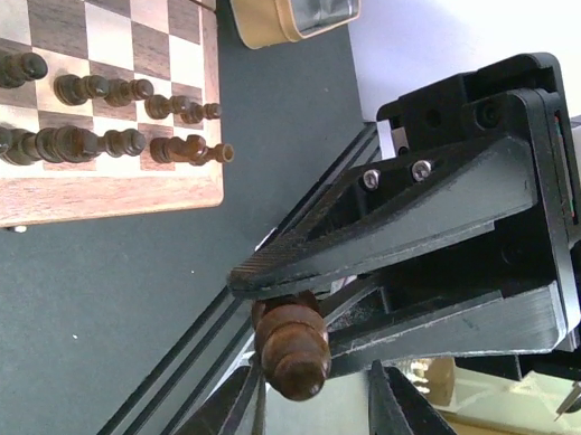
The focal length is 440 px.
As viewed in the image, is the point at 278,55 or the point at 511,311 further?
the point at 278,55

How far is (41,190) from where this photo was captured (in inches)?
8.88

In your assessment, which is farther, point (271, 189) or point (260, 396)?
point (271, 189)

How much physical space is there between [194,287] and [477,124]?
0.927 feet

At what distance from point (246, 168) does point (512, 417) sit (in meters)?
3.613

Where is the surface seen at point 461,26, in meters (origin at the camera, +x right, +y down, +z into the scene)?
(0.242, -0.270, 0.615)

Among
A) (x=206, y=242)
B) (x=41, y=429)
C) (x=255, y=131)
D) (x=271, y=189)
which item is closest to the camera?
(x=41, y=429)

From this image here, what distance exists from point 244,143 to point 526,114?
326 millimetres

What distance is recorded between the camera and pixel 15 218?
21.5 cm

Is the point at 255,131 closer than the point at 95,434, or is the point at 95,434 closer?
the point at 95,434

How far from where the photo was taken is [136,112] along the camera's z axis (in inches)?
10.82

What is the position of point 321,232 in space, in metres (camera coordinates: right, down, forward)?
(0.009, 0.004, 0.123)

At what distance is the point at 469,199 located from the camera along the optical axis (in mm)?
105

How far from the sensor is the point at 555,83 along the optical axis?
0.121 meters

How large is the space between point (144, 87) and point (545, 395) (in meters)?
3.578

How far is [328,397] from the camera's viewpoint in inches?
23.56

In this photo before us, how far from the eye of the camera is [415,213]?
0.102m

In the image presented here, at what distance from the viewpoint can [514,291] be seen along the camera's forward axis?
112 millimetres

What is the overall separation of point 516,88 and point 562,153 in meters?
0.023

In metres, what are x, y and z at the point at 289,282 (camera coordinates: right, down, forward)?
(0.000, 0.014, 0.096)

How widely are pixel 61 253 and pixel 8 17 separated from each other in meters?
0.122

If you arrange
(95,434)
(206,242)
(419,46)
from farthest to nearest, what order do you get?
(419,46) > (206,242) > (95,434)

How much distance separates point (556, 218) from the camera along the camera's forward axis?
0.117 m
